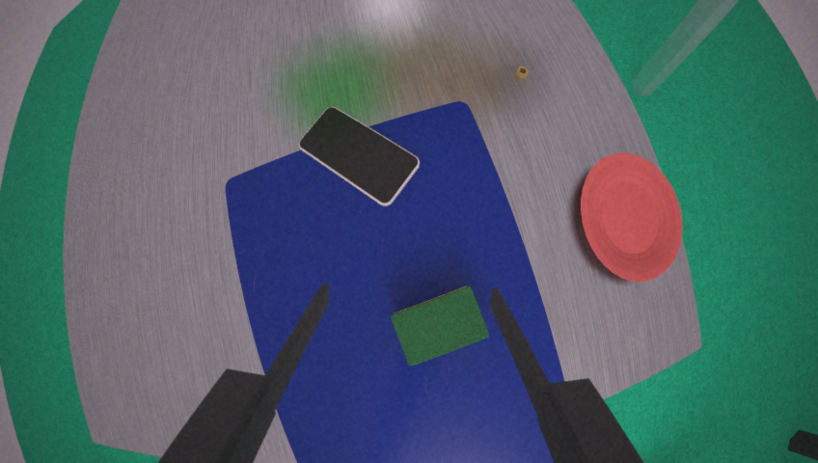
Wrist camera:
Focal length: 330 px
### Operator question: is the phone @ column 360, row 155 on the right of the gripper?
no

### Is the plate @ column 631, row 217 left or right of the robot hand?
right

### Say whether the arm needs to shift left or right to align with the spot at pixel column 658, row 207.
right

### What's the sideways correction so the jaws line up with the sponge @ column 440, row 325? I need it in mm. Count right as positive.
31

### is the nut @ column 524, row 70 left of the jaws
no

### Can you confirm the jaws are lined up with the spot at pixel column 425, row 136 to within 50 millimeters?
no

### Which way and how far, horizontally and vertically, to line the fingers up with the spot at pixel column 558, row 133? I need it in mm. Positive means right and up.
[206, 98]

### What's the distance to the plate @ column 631, row 217 from the camera position? I need it in mm.
396

